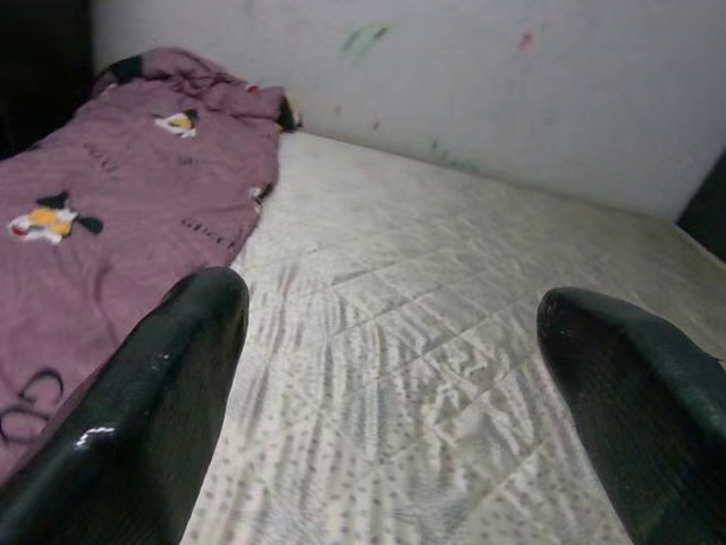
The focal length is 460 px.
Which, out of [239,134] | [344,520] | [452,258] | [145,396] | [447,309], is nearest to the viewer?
[145,396]

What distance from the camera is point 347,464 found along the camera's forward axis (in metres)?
0.482

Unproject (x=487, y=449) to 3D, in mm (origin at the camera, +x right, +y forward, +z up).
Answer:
(145, 544, -208)

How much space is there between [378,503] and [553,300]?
1.386 ft

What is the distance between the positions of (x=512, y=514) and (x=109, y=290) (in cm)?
53.1

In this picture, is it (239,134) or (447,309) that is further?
(239,134)

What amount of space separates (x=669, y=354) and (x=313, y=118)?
1317 mm

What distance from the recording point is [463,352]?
67.9cm

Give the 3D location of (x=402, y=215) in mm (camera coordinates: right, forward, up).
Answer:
(81, 1008, 128)

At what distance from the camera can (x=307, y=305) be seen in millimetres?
679

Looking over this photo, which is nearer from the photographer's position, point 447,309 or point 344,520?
point 344,520

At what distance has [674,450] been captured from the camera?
0.203ft

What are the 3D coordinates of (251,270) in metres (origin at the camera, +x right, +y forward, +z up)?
(-0.177, 0.716, 0.004)

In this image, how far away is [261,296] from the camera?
67.0 cm

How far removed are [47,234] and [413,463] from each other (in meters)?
0.576

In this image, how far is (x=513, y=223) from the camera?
44.60 inches

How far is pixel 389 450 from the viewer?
510 mm

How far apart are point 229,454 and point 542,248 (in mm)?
841

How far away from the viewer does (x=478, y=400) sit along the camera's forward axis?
608 mm

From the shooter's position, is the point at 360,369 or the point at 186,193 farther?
the point at 186,193

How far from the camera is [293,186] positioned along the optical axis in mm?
988

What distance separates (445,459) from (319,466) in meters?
0.145

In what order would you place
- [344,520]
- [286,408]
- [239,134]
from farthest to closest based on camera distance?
[239,134] > [286,408] > [344,520]
